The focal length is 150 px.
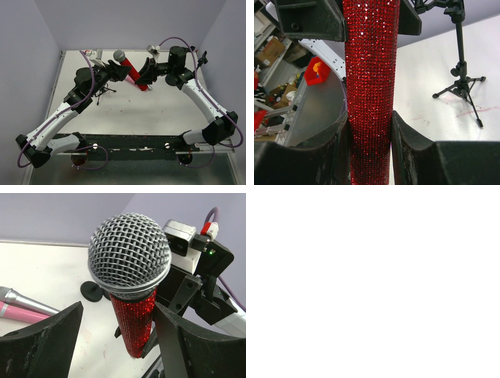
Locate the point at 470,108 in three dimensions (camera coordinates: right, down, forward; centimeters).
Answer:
(27.2, 4.6, 44.1)

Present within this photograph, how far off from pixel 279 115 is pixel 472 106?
101.2cm

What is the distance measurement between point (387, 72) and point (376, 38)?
0.023 meters

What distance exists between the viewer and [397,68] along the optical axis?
0.673m

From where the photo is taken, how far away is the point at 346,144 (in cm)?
10.4

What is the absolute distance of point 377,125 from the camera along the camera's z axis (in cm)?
10.8

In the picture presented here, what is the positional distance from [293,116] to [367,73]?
868 millimetres

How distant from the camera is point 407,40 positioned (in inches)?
29.97

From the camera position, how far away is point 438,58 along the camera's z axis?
0.599m

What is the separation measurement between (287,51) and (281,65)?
0.260 meters

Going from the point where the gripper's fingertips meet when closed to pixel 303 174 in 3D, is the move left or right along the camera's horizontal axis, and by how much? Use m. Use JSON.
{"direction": "left", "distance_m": 0.020}

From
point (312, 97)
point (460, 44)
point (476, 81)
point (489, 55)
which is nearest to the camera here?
point (460, 44)

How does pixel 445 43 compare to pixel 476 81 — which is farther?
pixel 445 43

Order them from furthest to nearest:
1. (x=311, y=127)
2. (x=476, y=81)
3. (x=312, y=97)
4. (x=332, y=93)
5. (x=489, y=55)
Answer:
1. (x=312, y=97)
2. (x=332, y=93)
3. (x=311, y=127)
4. (x=489, y=55)
5. (x=476, y=81)

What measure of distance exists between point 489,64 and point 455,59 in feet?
0.343

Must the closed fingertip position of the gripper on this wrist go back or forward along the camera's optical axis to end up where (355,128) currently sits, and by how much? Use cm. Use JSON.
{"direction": "back", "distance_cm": 3.9}

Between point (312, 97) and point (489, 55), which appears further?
point (312, 97)

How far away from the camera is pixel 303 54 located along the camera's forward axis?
2.530 metres

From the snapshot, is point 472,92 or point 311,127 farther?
point 311,127

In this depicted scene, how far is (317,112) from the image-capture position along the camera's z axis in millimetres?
755

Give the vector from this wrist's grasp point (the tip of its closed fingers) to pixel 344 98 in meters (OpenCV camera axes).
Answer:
(-0.151, 0.006, 0.561)

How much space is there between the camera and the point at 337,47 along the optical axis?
84.1 centimetres

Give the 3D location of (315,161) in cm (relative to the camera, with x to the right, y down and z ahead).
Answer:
(-2.2, 2.5, 5.4)

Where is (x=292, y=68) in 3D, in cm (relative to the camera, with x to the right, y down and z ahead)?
(-155.8, -44.8, 274.2)

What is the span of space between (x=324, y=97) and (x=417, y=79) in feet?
1.626

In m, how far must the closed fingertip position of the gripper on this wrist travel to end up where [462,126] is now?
0.376

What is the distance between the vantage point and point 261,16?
2.041 meters
